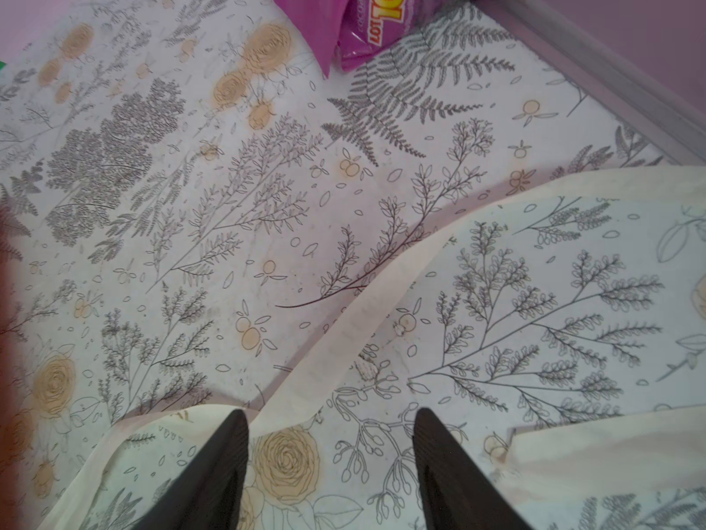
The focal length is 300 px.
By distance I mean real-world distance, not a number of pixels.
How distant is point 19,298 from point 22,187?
10.0 cm

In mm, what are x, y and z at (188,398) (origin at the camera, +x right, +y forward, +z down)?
(-103, 180, 78)

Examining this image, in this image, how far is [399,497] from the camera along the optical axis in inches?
5.91

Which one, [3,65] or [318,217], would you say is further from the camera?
[3,65]

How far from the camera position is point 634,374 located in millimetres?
144

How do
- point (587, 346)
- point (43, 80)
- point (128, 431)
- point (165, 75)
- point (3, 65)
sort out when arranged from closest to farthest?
point (587, 346) < point (128, 431) < point (165, 75) < point (43, 80) < point (3, 65)

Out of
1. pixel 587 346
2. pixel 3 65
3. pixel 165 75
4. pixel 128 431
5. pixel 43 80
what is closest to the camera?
pixel 587 346

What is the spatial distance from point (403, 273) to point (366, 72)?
0.440 ft

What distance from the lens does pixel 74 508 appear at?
0.582 ft

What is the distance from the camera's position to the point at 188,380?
0.597 ft

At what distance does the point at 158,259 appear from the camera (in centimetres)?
20.4

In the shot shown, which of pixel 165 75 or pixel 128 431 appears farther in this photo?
pixel 165 75

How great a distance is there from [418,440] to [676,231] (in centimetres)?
15.8

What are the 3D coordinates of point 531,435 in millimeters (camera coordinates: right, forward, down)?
(80, 144, 72)

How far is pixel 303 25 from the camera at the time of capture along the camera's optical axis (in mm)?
191

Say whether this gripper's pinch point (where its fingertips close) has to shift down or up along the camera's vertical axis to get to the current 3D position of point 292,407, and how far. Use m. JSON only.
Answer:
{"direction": "down", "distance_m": 0.025}

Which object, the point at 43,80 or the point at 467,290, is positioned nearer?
the point at 467,290

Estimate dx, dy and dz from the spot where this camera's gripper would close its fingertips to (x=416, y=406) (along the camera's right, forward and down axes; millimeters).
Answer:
(40, 62, 19)

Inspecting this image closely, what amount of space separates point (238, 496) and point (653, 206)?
0.697ft

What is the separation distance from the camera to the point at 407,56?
19.8 centimetres

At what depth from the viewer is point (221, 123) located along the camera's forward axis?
8.54 inches

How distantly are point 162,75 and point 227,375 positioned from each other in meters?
0.240

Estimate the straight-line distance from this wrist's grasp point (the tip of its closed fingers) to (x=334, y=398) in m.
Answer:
0.072

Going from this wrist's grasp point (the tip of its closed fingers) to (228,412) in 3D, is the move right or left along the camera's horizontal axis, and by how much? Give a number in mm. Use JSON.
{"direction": "left", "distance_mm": 64}

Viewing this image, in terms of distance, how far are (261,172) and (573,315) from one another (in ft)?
0.640

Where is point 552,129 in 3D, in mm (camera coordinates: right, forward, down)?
(109, 171, -70)

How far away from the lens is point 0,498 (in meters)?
0.190
